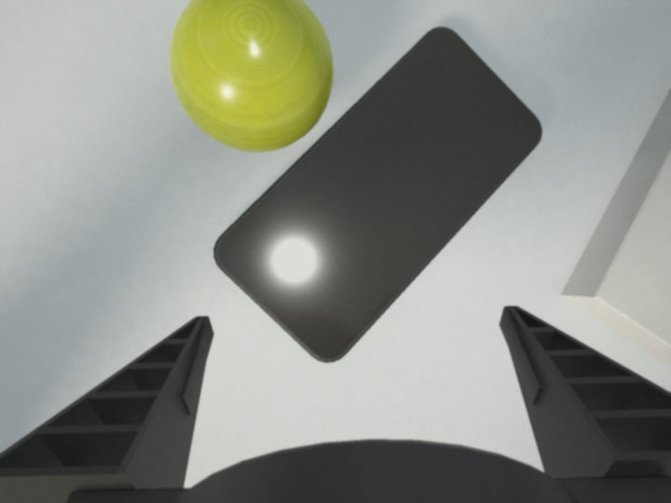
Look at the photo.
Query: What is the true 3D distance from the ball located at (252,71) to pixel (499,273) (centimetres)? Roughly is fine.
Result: 13 centimetres
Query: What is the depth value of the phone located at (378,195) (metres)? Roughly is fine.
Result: 0.18 metres
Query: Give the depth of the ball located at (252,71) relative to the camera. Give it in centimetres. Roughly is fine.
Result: 13 centimetres
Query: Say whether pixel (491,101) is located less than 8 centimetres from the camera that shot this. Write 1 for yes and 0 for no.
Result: 0
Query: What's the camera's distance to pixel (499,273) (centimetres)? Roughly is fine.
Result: 19 centimetres
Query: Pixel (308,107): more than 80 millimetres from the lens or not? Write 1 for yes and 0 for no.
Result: 1
